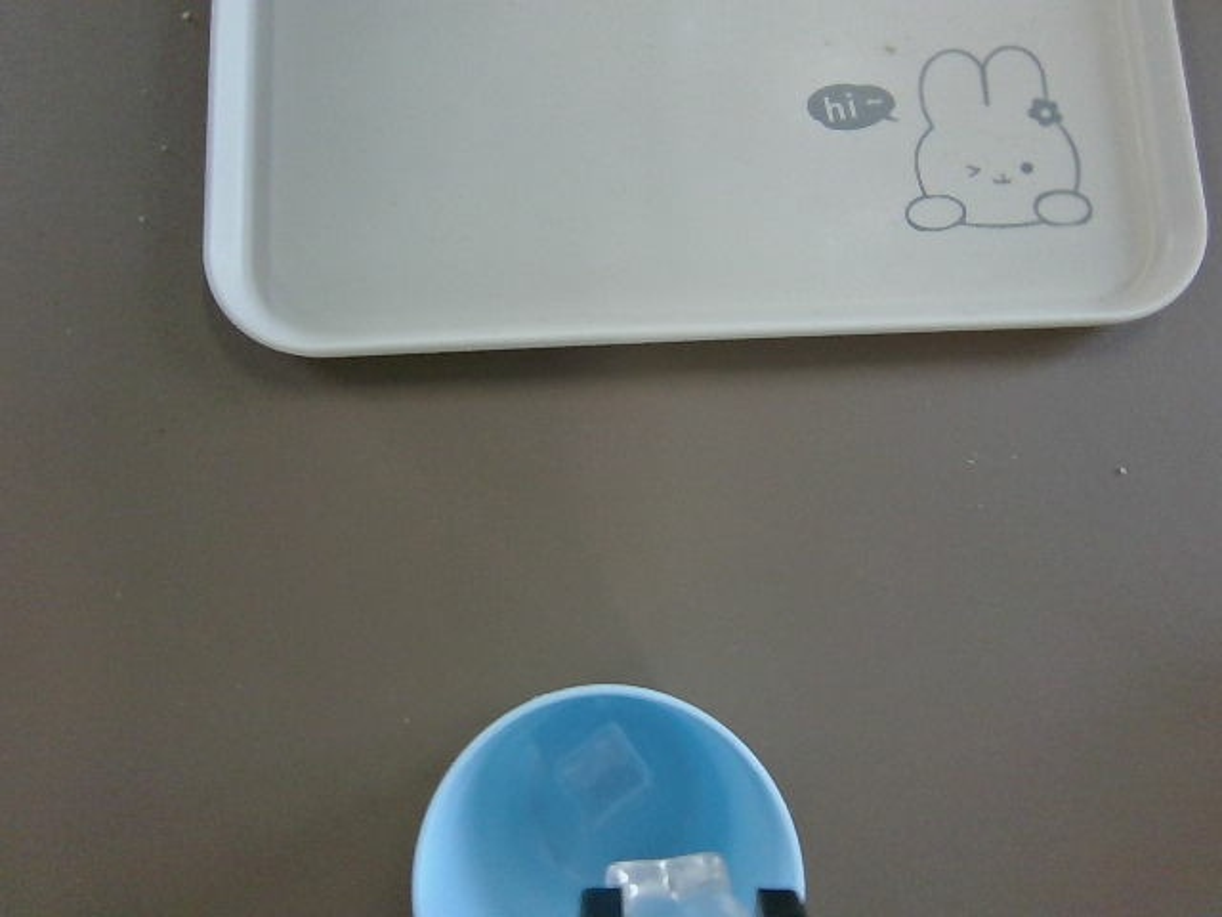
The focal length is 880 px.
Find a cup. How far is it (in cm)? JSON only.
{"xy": [472, 826], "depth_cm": 21.2}
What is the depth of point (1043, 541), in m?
0.27
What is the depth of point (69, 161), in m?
0.28
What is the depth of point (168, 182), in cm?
28.2
